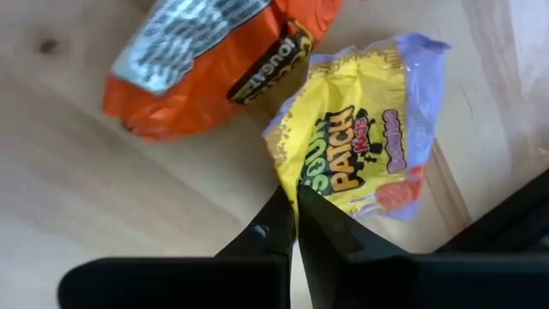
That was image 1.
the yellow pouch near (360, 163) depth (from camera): 11 cm
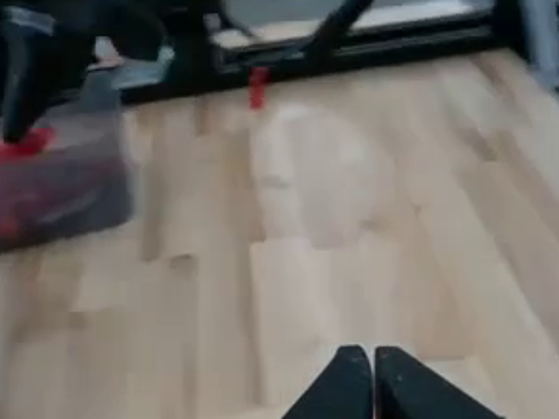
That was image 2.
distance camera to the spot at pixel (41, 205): 50 cm
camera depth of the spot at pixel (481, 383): 35 cm
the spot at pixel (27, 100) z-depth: 42 cm
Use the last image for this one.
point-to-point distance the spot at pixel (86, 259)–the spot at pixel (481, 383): 31 cm
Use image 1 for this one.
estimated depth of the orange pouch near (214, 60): 7 cm
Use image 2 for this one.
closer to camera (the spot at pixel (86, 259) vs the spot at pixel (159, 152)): the spot at pixel (86, 259)
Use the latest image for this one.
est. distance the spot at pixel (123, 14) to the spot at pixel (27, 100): 9 cm
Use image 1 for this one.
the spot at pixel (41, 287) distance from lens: 11 cm
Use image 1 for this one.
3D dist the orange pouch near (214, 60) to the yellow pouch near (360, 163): 6 cm
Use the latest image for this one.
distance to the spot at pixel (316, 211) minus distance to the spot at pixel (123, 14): 12 cm
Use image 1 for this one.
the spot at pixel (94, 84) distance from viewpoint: 8 cm
